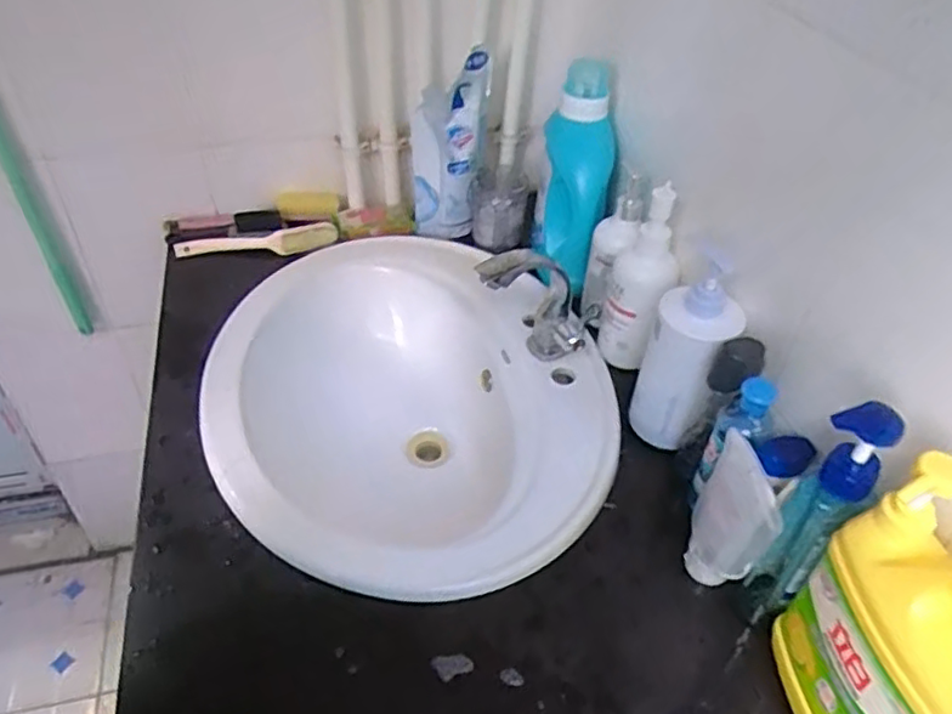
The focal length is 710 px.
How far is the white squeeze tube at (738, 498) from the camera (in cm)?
60.8
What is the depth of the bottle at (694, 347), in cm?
71.5
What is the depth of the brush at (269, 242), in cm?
99.5
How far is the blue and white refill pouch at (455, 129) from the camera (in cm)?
100.0
